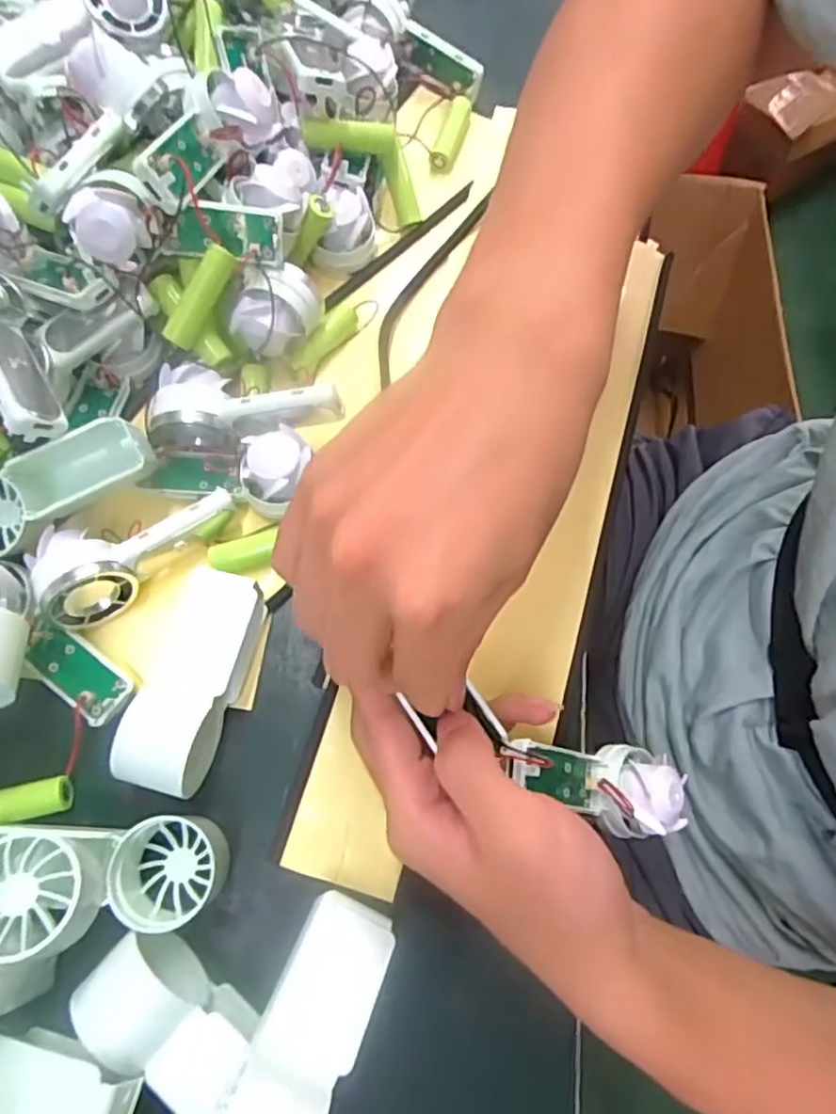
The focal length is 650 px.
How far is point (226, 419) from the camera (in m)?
0.298
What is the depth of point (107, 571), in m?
0.283
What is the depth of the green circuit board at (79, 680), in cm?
29.4
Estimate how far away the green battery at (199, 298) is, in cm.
31.1
